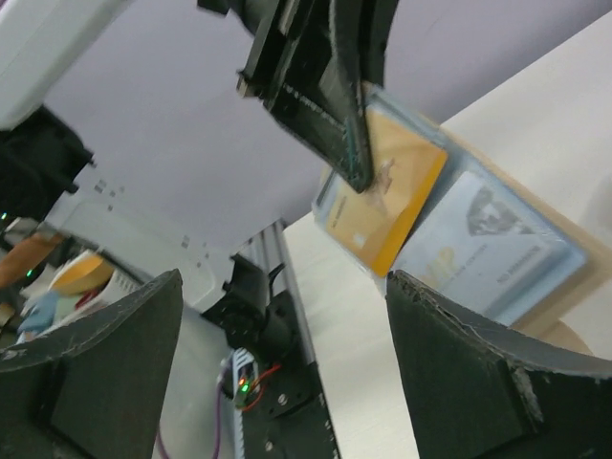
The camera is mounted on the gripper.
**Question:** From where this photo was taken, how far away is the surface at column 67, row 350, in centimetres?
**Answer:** 7.5 cm

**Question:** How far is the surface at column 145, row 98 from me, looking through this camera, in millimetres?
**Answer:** 668 mm

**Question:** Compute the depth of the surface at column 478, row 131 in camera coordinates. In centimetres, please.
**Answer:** 66.0 cm

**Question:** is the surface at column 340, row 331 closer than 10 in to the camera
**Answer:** No

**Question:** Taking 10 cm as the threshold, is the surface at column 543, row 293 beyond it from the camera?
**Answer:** Yes

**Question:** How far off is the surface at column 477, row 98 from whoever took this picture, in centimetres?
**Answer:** 75.9 cm

